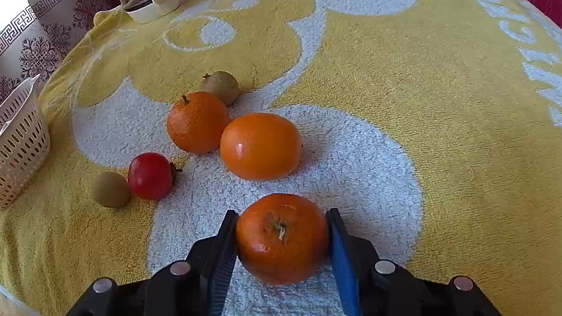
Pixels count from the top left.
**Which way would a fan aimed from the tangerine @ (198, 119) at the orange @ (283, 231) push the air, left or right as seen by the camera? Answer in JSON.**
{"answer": "right"}

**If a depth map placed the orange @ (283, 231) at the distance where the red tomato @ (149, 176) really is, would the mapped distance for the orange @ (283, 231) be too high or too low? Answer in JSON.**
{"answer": "too high"}

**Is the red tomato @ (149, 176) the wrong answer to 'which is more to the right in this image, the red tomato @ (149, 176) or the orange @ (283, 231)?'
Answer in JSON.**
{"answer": "yes"}

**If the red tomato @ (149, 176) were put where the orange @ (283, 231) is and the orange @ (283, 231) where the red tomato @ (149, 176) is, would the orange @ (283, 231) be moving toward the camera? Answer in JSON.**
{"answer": "no"}

